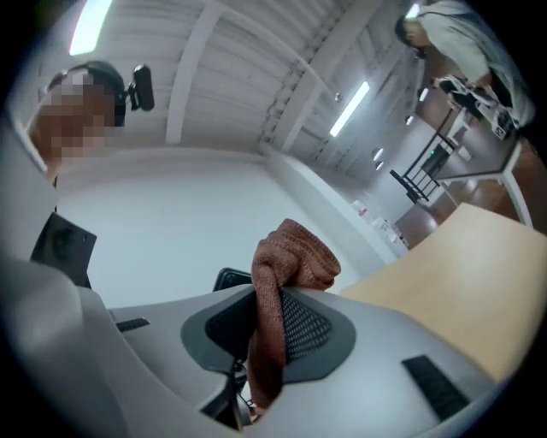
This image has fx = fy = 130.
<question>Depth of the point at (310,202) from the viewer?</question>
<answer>approx. 153.5 cm</answer>
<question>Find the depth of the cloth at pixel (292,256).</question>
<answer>approx. 10.2 cm</answer>
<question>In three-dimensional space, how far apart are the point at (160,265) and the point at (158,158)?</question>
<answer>approx. 109.1 cm</answer>
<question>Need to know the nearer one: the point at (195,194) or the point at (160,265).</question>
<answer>the point at (160,265)</answer>
